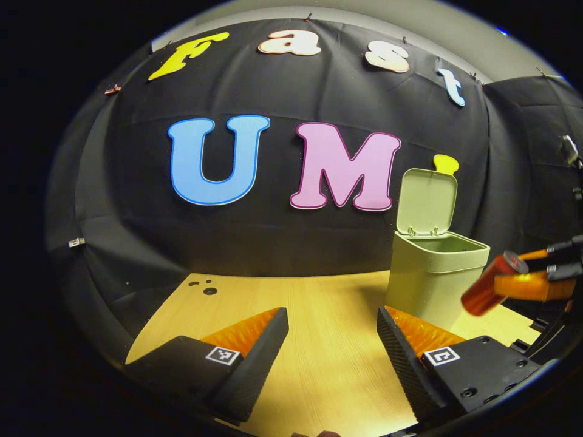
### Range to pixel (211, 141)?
approx. 50.5 cm

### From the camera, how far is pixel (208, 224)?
approx. 60.2 cm

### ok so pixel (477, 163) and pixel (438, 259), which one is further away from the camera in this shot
pixel (477, 163)

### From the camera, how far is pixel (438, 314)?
approx. 29.8 cm

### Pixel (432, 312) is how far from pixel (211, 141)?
approx. 76.9 cm

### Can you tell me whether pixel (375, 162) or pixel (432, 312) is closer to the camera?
pixel (432, 312)

